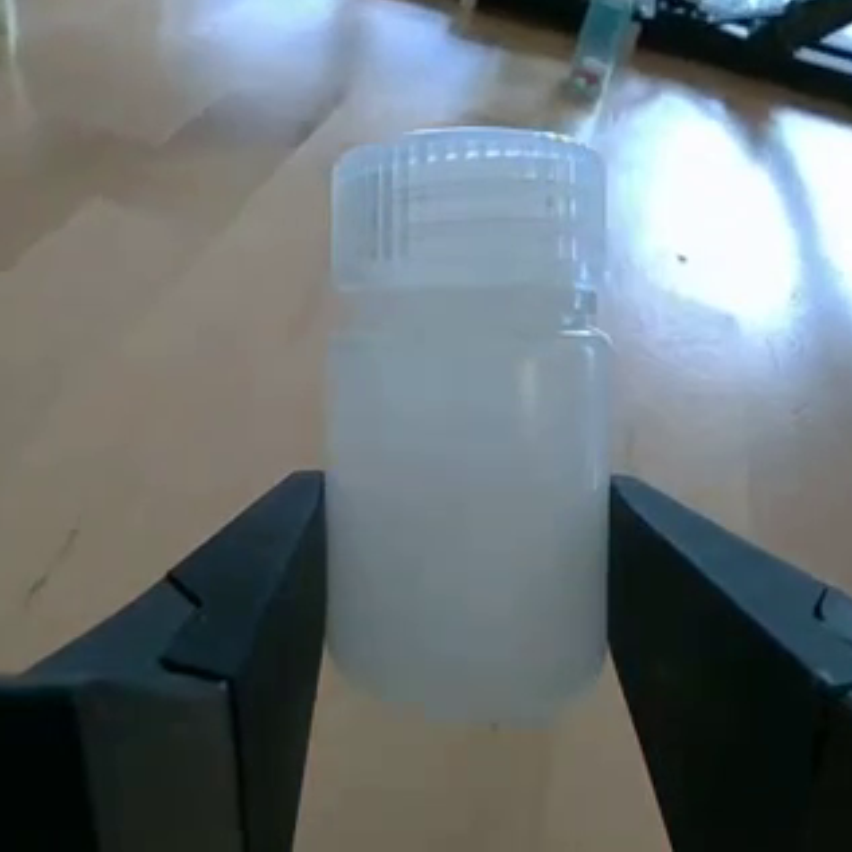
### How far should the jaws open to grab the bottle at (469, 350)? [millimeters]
~30 mm

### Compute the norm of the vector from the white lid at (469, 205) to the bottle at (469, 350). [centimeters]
~1.5 cm

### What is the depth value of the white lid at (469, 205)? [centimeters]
~8.8 cm

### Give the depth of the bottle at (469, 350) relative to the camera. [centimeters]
~8.7 cm

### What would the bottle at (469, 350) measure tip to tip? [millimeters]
~60 mm

